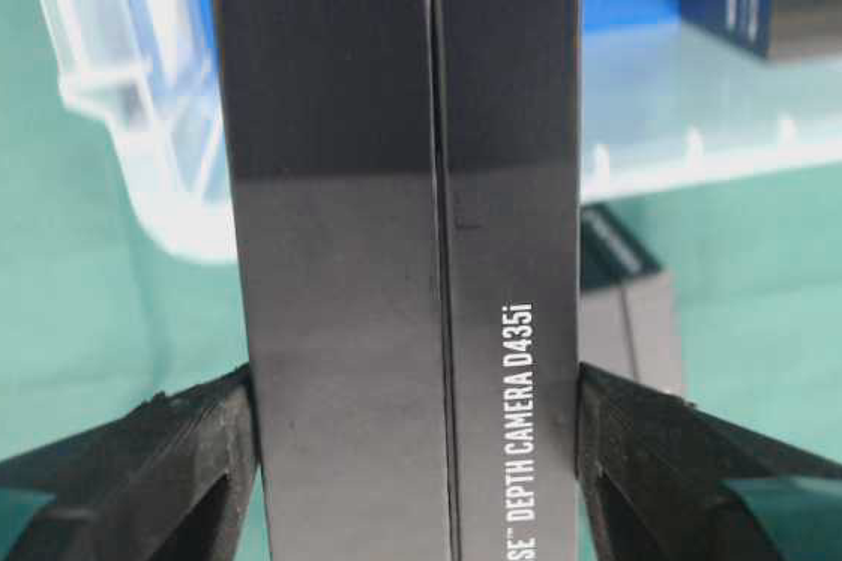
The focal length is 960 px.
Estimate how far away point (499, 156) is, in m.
0.143
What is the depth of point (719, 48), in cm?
38.1
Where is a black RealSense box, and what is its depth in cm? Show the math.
Position in the image: (402, 131)
Edge pixels: (249, 339), (575, 339)
Span in the image = 575 - 249 = 326 px
True span ≈ 5.2 cm
Depth = focal length · true span / span in the image = 960 · 5.2 / 326 = 15.3 cm
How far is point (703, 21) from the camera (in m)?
0.394
